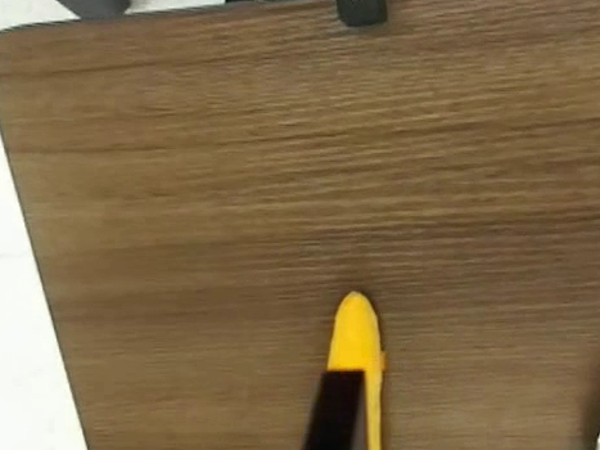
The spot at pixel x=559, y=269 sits 0.43 metres from the camera.
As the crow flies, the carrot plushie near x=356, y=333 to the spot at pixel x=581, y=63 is 0.16 metres.
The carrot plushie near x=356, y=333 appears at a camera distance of 0.43 metres.
